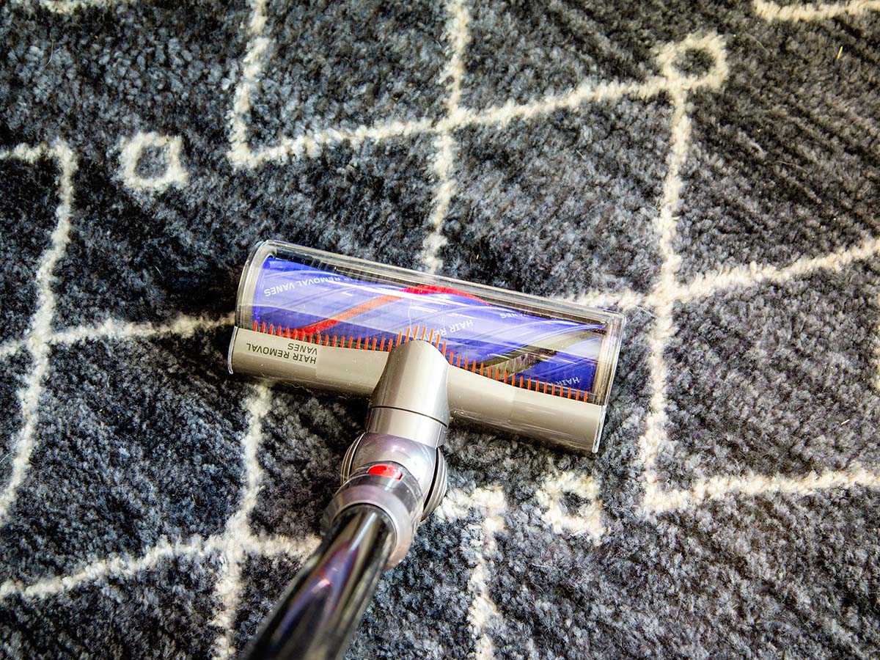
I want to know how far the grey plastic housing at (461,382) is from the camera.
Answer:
709mm
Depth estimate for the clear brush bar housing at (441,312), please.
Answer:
719mm
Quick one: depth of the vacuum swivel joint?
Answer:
687mm
